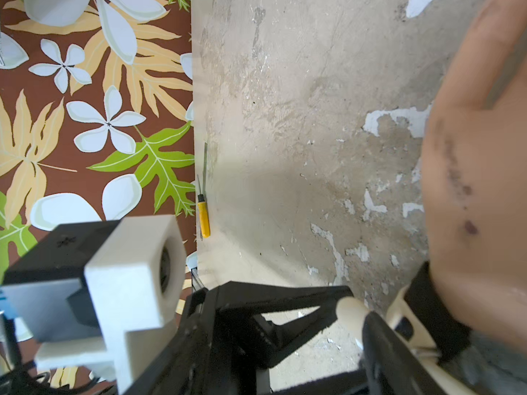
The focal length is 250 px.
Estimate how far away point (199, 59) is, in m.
0.551
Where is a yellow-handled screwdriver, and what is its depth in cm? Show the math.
Position in the image: (202, 205)
Edges: (198, 176), (206, 237)
Size in the image = sqrt((206 - 198)**2 + (237 - 176)**2) = 62 px
Real size ~ 14.8 cm
Depth = focal length * real size / size in the image = 250 * 14.8 / 62 = 59.7 cm
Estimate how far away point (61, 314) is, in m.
0.080
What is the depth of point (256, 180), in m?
0.340
